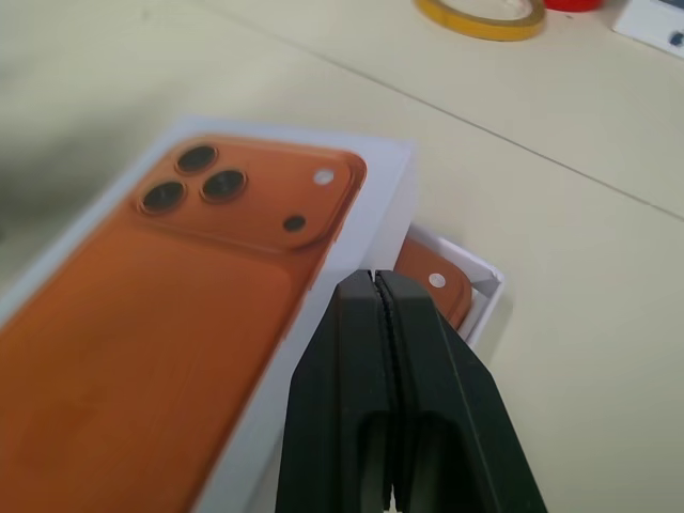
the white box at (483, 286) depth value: 0.17 m
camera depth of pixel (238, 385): 0.09 m
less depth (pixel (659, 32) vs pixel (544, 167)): pixel (544, 167)
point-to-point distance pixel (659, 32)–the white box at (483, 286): 0.31 m
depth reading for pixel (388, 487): 0.06 m
